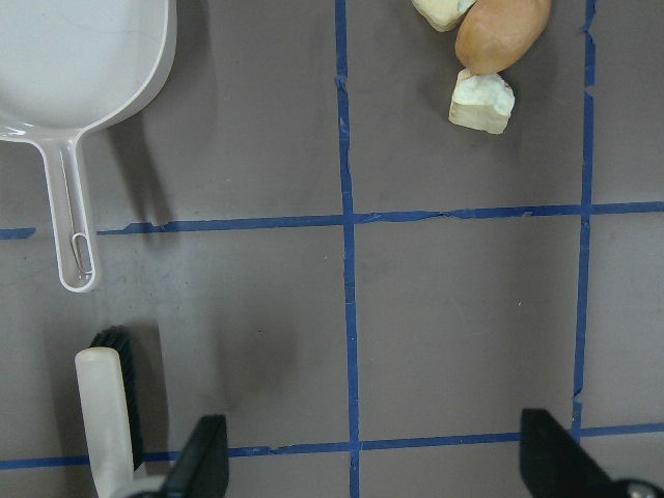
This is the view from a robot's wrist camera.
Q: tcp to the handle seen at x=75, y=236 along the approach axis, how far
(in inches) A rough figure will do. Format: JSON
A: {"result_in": 9}
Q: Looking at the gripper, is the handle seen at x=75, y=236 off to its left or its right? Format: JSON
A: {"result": "left"}
